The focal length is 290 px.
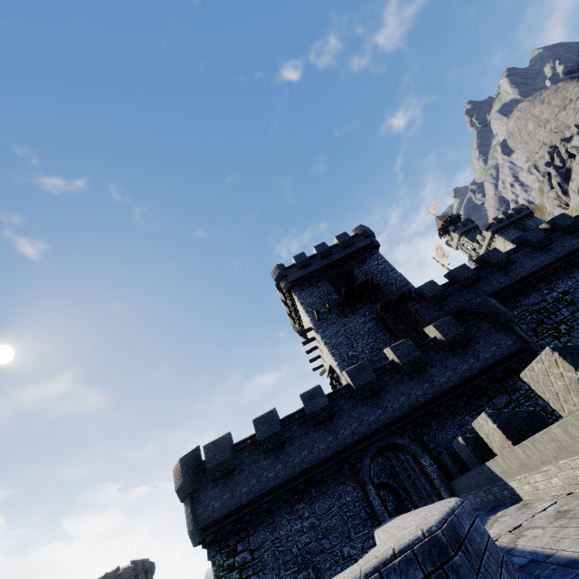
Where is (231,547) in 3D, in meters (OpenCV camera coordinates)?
(-2.79, 12.35, 13.84)

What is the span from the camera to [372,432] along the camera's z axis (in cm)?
1511

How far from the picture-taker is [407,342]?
677 inches

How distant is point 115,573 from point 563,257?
7272 centimetres

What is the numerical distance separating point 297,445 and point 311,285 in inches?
628

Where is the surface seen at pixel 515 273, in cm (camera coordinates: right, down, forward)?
(1726, -121, 2214)

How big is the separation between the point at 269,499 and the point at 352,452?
4.73 meters

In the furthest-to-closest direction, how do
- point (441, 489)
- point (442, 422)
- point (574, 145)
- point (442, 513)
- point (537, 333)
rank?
point (574, 145), point (537, 333), point (442, 422), point (441, 489), point (442, 513)

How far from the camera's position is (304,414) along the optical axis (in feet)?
53.6

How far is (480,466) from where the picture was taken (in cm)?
930

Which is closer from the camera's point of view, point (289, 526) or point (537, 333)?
point (289, 526)

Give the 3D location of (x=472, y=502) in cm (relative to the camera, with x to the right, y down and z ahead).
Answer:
(726, 845, 1148)

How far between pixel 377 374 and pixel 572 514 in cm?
1218

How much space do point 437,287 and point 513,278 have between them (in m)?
5.64

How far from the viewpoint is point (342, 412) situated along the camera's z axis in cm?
1606

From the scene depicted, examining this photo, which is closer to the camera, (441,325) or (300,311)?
(441,325)

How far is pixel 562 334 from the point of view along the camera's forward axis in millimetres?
19172

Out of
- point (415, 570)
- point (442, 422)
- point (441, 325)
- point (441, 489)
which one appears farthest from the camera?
point (441, 325)

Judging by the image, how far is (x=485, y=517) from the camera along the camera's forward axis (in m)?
8.66

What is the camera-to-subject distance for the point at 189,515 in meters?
14.6

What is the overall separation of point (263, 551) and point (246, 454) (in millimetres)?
4105

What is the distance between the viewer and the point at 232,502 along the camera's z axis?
47.8 ft

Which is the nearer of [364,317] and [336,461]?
[336,461]
